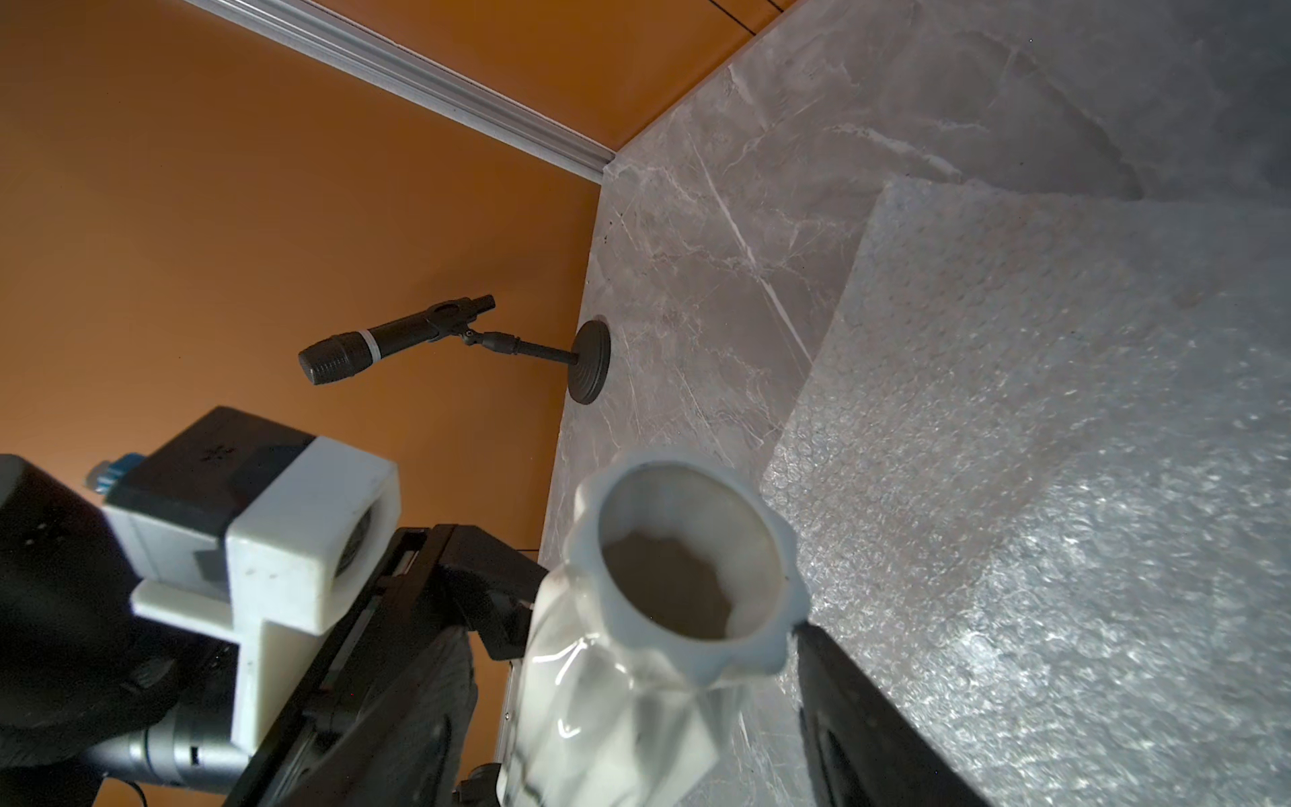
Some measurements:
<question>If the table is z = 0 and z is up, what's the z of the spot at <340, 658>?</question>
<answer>263 mm</answer>
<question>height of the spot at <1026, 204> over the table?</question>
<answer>0 mm</answer>
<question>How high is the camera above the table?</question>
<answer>265 mm</answer>
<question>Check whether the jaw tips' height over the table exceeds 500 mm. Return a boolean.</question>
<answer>False</answer>
